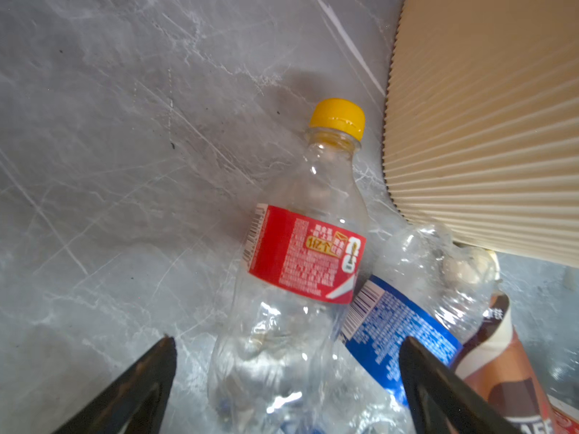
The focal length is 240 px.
**From where this photo was taken, how far away is the spot at pixel x=214, y=319? Don't use digits.**
Sixteen centimetres.

**Please tell me the depth of the red-label bottle at x=303, y=255 as seen from the camera. Don't use digits.**
Eleven centimetres.

**the depth at the spot at pixel x=185, y=66? Don't use digits.**
Fifteen centimetres.

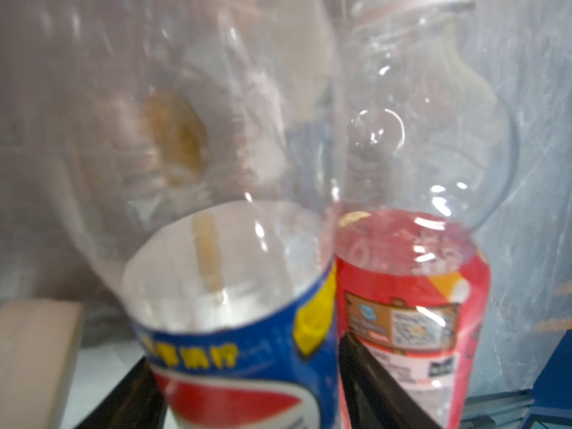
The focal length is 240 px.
**From where this photo was taken, how far away is the spot at pixel x=123, y=398? Don't use digits.**
Six centimetres.

**Please tell me the depth of the spot at pixel x=401, y=44 as seen from the camera. Don't use digits.**
Twelve centimetres.

**the depth at the spot at pixel x=9, y=242? Don't use digits.**
Seven centimetres.

